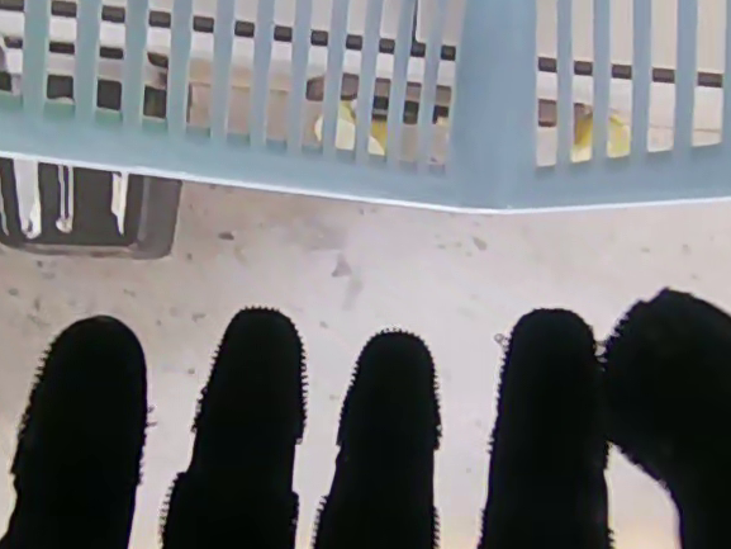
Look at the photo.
**I want the depth gap: how far behind point <648, 170> is point <204, 187>?
A. 2.8 inches
B. 0.7 inches
C. 1.4 inches
D. 5.6 inches**
A.

**distance camera point <85, 212>
A. 8.0 inches
B. 26.5 inches
C. 14.6 inches**
C.

**How far does point <608, 219> lie from the point of view of this shot?
A. 65.0 inches
B. 9.3 inches
C. 17.8 inches
D. 34.0 inches**
C.

**Point <332, 132> is how far from the camera?
A. 7.4 inches
B. 14.0 inches
C. 3.9 inches
D. 26.6 inches**
B.

**What's the camera's distance to point <335, 147>?
A. 13.9 inches
B. 29.0 inches**
A.

**Measure how far point <85, 212> and point <335, 147> are from each other.
A. 5.5 inches
B. 1.7 inches
C. 3.0 inches
D. 0.9 inches**
A.

**So how far away from us is point <330, 351> in this picture?
A. 26.9 inches
B. 73.9 inches
C. 16.2 inches
D. 44.6 inches**
C.

